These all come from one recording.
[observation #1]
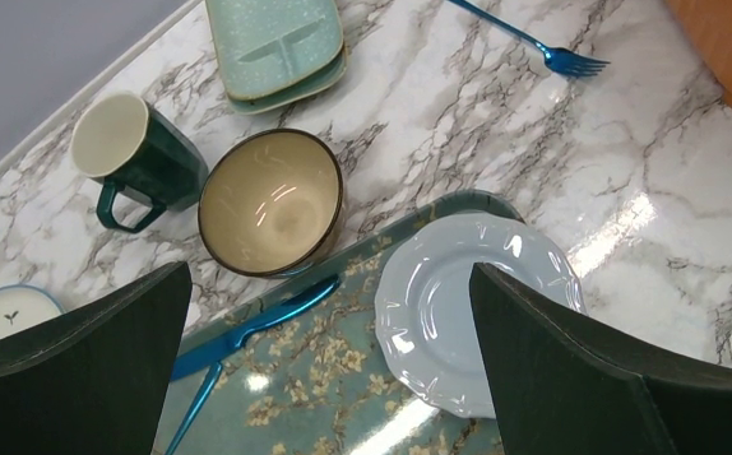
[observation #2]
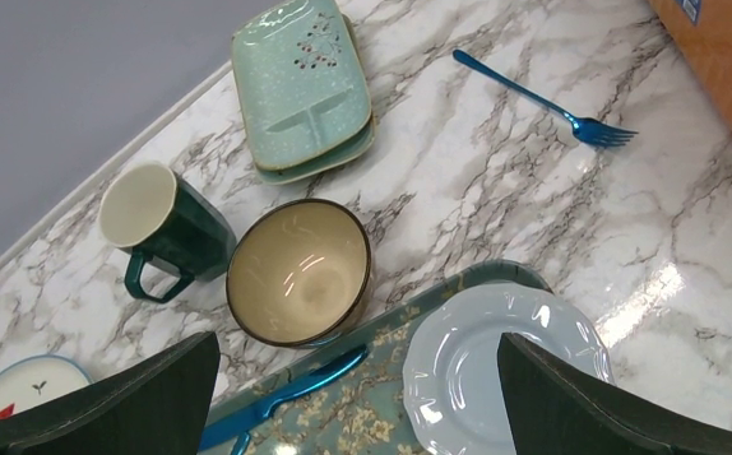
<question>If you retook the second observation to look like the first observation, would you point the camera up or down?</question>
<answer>down</answer>
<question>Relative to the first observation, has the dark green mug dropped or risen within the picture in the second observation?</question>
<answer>dropped</answer>
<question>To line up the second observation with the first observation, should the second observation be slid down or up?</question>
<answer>up</answer>
